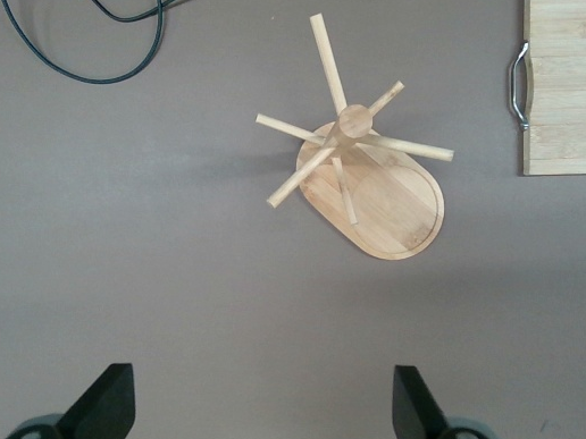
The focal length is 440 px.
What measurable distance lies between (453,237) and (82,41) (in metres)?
0.577

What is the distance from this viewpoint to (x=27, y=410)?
62.6cm

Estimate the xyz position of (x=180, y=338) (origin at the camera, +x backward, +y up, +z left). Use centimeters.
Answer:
(-62.1, -16.9, 16.0)

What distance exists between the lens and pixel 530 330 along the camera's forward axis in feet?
2.028

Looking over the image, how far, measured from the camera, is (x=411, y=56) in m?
0.598

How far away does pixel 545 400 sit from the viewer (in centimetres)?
62.4

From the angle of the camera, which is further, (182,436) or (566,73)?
(182,436)

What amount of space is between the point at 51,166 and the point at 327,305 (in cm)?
43.1

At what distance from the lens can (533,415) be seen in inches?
24.60

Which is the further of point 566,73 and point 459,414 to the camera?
point 459,414

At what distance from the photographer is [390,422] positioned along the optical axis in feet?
2.056

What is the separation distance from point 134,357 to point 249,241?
0.773ft

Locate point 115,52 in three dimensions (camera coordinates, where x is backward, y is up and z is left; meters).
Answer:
(-0.598, 0.227, 0.242)

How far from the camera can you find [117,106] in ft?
1.976

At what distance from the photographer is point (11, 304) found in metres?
0.617

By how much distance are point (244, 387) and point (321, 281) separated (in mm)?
188

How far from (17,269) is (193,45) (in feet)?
1.308

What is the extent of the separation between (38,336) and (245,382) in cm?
30.4

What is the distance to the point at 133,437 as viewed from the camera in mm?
629

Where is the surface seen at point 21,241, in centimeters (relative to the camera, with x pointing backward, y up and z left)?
(-61.3, -3.1, 38.3)
